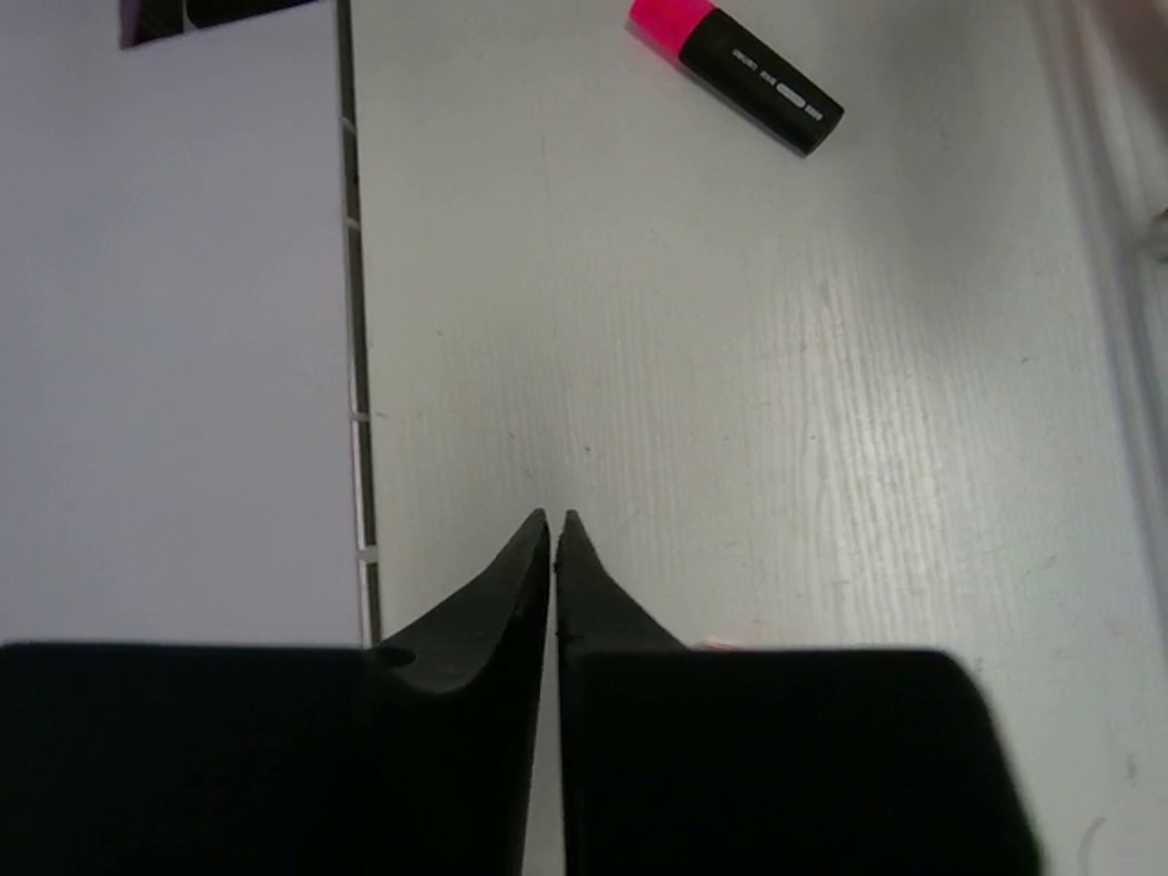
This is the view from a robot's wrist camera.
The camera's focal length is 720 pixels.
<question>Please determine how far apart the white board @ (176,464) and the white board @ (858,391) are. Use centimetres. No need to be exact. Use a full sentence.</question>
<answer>A string stretched from the white board @ (176,464) to the white board @ (858,391) would measure 32 cm.</answer>
